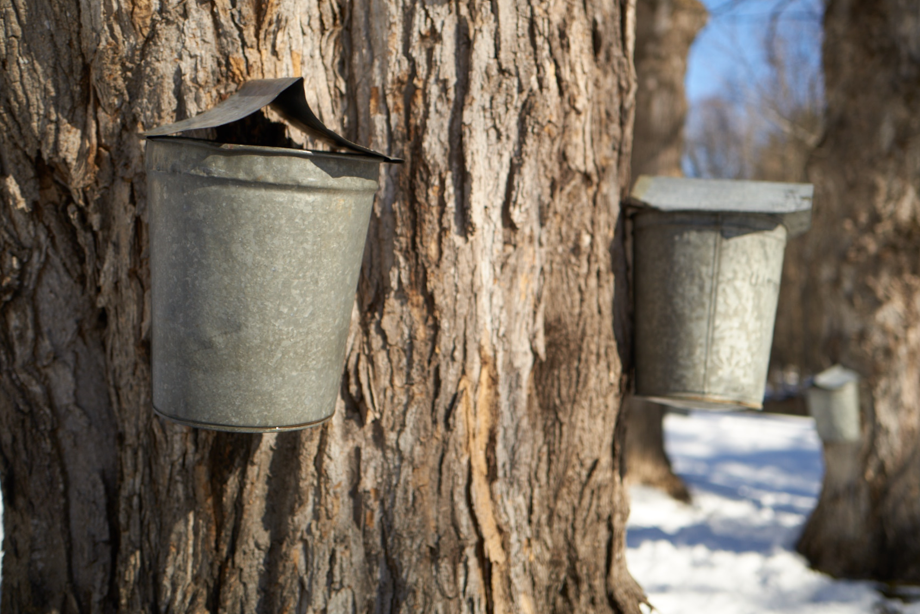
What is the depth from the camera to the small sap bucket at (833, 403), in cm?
365.6
